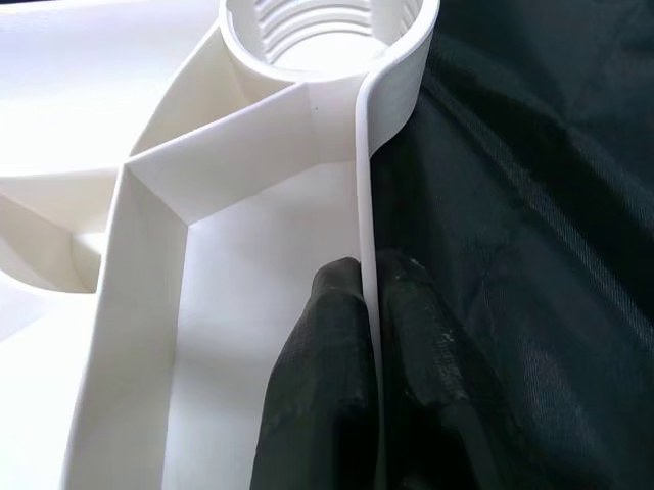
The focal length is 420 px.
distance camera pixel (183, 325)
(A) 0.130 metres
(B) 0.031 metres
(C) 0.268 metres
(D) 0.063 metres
(A)
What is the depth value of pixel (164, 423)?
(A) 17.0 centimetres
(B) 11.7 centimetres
(B)
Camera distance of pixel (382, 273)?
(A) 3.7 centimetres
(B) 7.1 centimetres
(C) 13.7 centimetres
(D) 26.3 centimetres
(B)
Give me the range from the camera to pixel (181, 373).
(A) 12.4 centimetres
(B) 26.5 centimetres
(A)
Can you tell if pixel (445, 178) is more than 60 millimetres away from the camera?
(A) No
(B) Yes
(B)
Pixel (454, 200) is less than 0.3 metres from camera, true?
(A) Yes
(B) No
(A)
